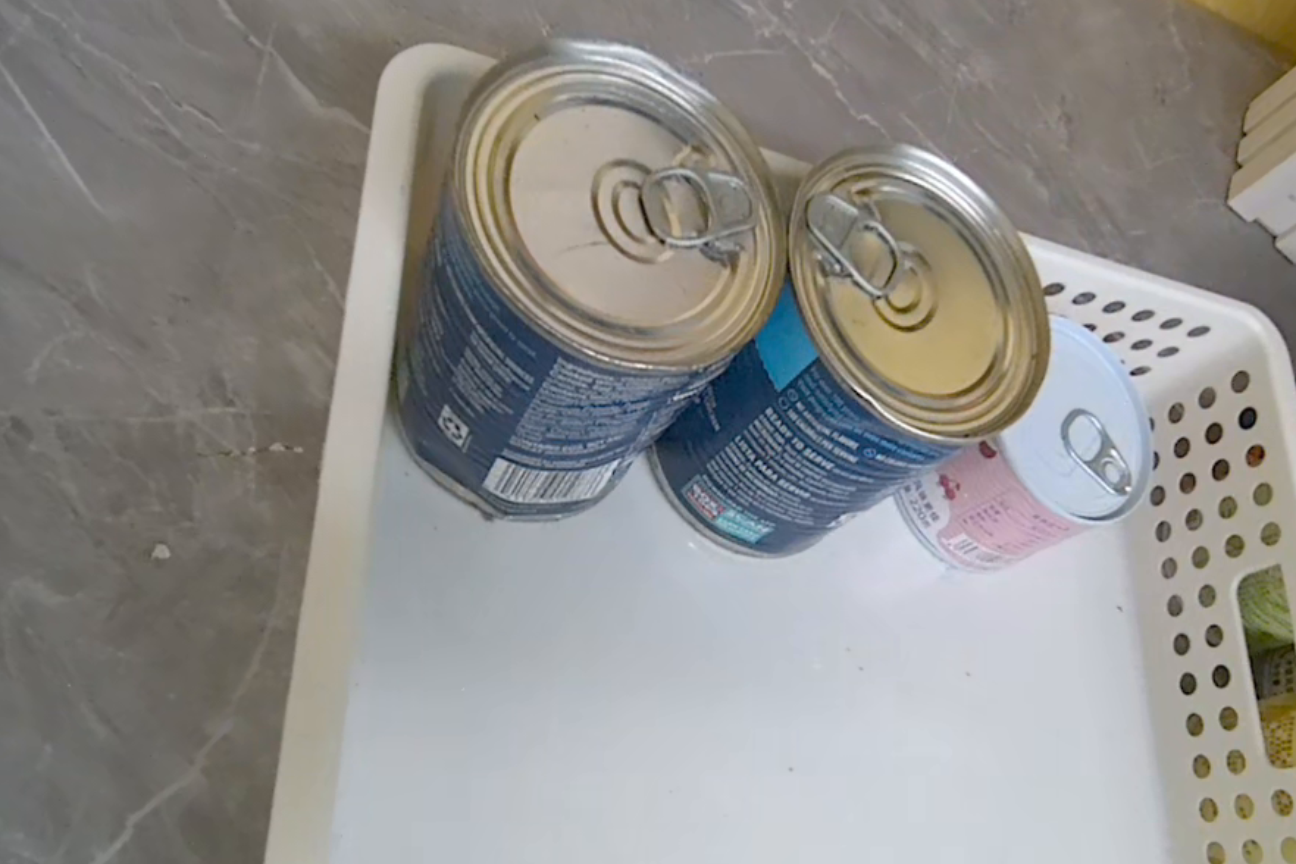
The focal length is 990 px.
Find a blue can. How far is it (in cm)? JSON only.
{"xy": [897, 360], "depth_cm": 26.3}
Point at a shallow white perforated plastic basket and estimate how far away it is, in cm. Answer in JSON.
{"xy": [817, 863], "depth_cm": 32.7}
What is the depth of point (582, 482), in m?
0.292
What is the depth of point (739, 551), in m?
0.345
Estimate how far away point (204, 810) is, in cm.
26.2
